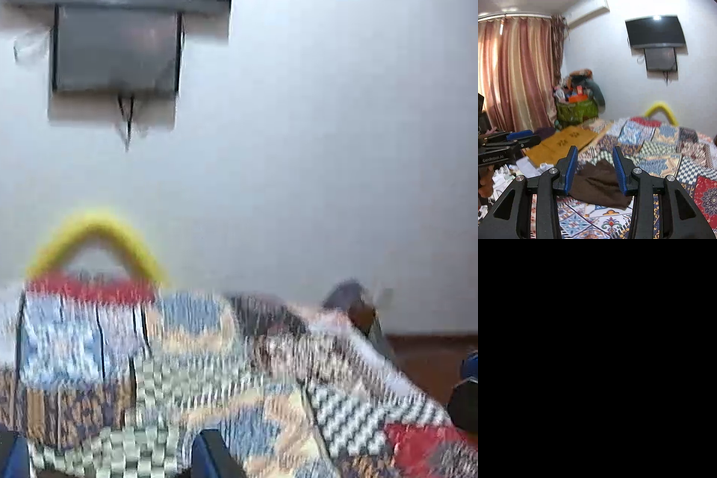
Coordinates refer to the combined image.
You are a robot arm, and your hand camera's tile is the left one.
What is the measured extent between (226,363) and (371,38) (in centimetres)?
150.7

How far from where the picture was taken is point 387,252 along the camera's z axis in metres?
1.98

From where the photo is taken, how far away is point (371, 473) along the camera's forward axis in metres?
0.46

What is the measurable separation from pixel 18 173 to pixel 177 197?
1.796 feet

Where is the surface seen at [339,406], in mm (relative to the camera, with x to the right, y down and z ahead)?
(143, 213, 581)

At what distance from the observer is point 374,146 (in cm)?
180.8

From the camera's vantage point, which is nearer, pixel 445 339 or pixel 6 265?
pixel 6 265

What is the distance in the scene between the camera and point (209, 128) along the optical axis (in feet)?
5.14

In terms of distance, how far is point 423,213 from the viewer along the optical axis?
1.99m

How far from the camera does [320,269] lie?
6.160ft

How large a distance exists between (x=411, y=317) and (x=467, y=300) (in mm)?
417

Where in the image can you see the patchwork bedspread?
(370, 443)

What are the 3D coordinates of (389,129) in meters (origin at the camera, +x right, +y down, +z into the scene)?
(0.644, -0.462, 1.815)

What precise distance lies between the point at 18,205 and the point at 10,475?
1498 mm

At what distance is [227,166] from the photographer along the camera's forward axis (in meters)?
1.63

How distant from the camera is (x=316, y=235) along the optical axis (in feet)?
5.99

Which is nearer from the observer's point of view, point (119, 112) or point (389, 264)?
point (119, 112)
